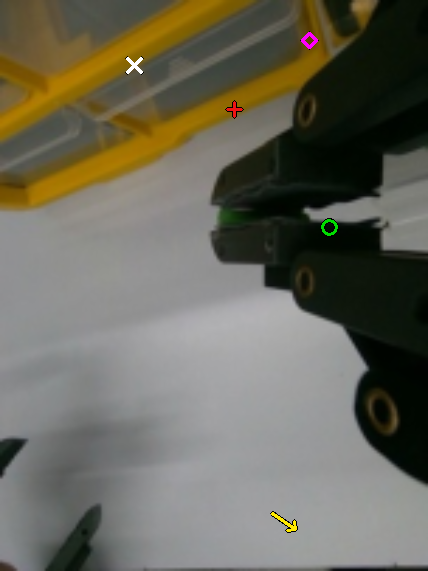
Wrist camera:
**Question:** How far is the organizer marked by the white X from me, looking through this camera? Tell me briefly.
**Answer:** 16.6 cm or so.

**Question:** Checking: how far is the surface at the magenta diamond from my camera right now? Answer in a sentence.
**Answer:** The depth is 20.8 cm.

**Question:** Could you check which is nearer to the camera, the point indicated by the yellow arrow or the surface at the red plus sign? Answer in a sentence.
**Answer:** The surface at the red plus sign is closer.

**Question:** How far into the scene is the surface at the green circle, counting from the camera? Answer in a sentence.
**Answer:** The camera is 7.7 cm from the surface at the green circle.

